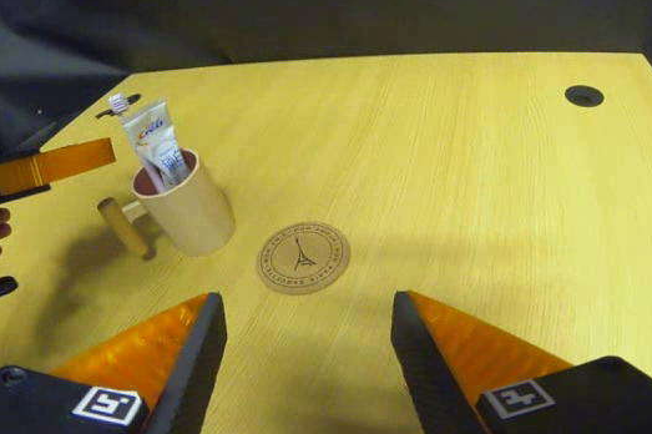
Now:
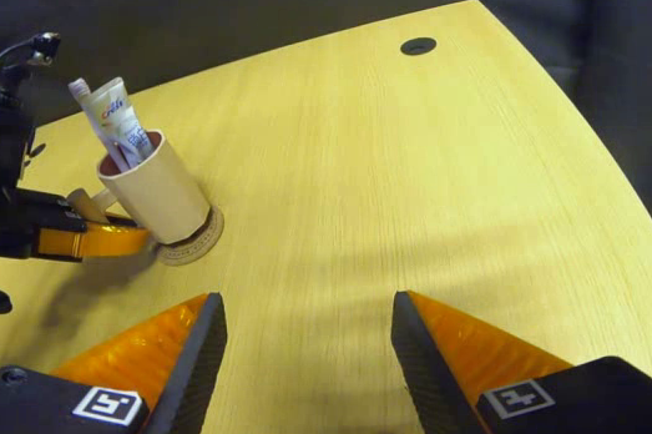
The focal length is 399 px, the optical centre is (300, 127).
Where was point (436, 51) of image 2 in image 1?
[603, 107]
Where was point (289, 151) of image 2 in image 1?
[434, 189]
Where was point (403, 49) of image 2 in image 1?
[567, 94]
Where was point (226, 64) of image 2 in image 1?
[365, 58]
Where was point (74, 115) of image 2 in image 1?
[180, 72]
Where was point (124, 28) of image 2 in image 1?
out of view
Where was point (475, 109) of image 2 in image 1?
[637, 192]
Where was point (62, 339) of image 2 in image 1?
hidden
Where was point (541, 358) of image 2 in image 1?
on the gripper
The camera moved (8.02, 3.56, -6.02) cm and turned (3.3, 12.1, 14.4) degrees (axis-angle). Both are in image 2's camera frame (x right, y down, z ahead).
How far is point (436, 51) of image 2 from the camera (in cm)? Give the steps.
In image 1: (603, 107)
Lens distortion: too large to triangulate
Estimated depth ≈ 52.3 cm
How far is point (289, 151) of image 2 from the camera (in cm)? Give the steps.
In image 1: (434, 189)
Lens distortion: too large to triangulate
Estimated depth ≈ 45.7 cm
